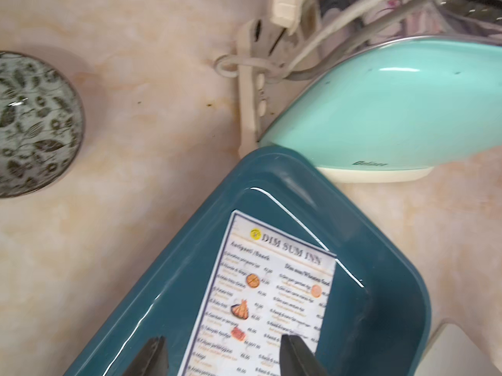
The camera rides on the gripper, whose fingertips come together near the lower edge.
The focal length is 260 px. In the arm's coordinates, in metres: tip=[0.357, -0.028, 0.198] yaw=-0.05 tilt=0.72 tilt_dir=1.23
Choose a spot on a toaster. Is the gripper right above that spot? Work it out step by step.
Toaster: at (428, 105)
Going straight down, the gripper lands at: (178, 298)
Offset right in the image ~ 0.166 m
Offset up in the image ~ 0.138 m
Image right, in the arm's axes = (cos(yaw), sin(yaw)) = (cos(-0.05), sin(-0.05)) = (0.999, -0.050)
Image up, in the arm's axes = (-sin(yaw), cos(yaw)) = (0.050, 0.999)
Move = offset right * image right + offset up * image up = 0.166 * (0.999, -0.050) + 0.138 * (0.050, 0.999) = (0.173, 0.130) m
New position = tip + move = (0.357, -0.028) + (0.173, 0.130) = (0.530, 0.102) m
Distance to move = sqrt(0.173**2 + 0.130**2) = 0.216 m
Lined up (within 0.02 m)? 0.216 >= 0.02, so no
